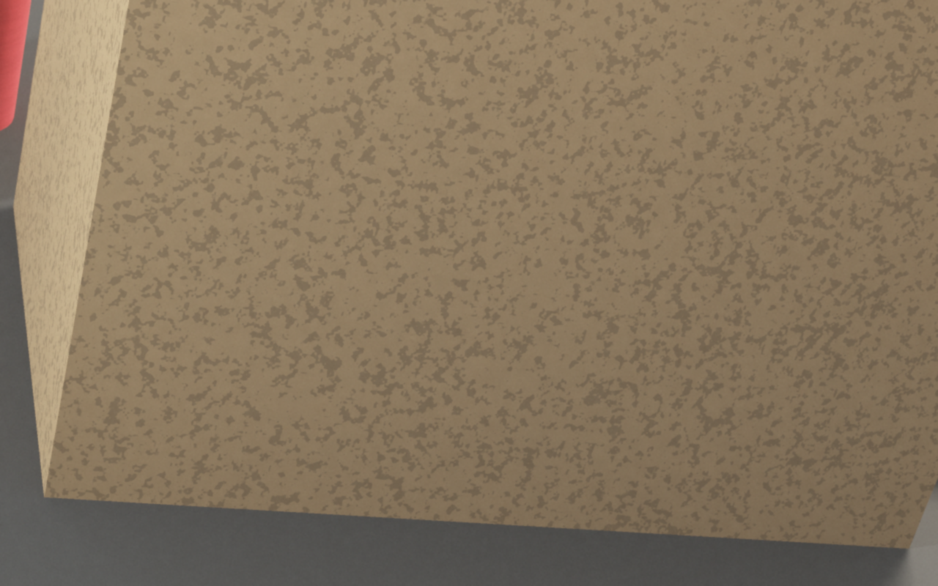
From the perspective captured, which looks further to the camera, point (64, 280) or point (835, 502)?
point (835, 502)

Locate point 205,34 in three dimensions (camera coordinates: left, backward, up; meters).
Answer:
(0.071, -0.527, 0.070)

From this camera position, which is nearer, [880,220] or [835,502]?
[880,220]

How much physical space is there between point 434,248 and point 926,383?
0.601ft

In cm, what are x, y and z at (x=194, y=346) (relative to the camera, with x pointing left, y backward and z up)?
(8.1, -57.2, -1.6)

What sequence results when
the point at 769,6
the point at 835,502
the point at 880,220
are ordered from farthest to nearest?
the point at 835,502
the point at 880,220
the point at 769,6

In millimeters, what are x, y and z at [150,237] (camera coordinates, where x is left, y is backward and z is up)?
(90, -552, 16)

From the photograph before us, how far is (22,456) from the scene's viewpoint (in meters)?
0.601

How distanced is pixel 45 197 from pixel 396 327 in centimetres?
14.5

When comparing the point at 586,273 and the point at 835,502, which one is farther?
the point at 835,502

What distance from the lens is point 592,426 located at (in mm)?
622

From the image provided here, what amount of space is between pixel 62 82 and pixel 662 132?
20.3cm

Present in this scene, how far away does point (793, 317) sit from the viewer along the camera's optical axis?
62.1 centimetres

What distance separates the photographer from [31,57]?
2.930 feet

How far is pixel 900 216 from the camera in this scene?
2.010 feet

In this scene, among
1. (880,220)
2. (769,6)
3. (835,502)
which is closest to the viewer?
(769,6)

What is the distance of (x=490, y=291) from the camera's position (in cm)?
58.8

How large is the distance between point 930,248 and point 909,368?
0.045 m

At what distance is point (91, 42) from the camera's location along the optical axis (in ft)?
1.902

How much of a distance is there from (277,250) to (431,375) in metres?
0.067

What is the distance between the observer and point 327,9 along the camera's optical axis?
0.532 metres

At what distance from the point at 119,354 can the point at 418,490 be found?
0.109 metres

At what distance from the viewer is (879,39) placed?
1.902ft
